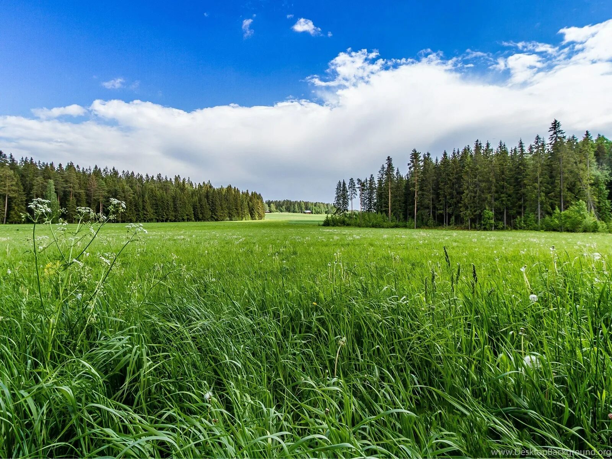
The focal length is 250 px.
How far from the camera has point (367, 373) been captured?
2.01 m

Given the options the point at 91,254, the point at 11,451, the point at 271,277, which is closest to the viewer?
the point at 11,451

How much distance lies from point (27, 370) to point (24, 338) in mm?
788

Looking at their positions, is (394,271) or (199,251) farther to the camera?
(199,251)

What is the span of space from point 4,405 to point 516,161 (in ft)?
267

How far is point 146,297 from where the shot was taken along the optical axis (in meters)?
3.26

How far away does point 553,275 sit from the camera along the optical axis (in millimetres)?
3584

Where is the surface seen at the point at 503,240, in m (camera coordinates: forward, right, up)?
(15.23, 12.16, -0.69)

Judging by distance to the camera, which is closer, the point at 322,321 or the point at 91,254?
the point at 322,321

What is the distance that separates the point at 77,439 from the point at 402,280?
415 cm

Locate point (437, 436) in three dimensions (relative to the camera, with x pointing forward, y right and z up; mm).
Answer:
(1341, 708, -1118)

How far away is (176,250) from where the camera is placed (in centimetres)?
961

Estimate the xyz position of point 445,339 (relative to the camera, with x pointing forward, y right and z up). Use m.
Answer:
(2.19, 1.23, -0.97)

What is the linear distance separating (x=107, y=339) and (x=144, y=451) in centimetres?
154

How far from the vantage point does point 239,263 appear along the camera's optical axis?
250 inches

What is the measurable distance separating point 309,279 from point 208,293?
1.77 metres

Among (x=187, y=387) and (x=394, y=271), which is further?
(x=394, y=271)

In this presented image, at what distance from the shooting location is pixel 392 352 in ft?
7.95

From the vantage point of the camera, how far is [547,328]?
2.33 meters

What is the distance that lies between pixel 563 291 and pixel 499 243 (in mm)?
11656

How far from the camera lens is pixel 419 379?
203 cm

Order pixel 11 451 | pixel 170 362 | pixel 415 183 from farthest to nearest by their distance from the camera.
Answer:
1. pixel 415 183
2. pixel 170 362
3. pixel 11 451

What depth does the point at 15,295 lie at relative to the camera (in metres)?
3.11
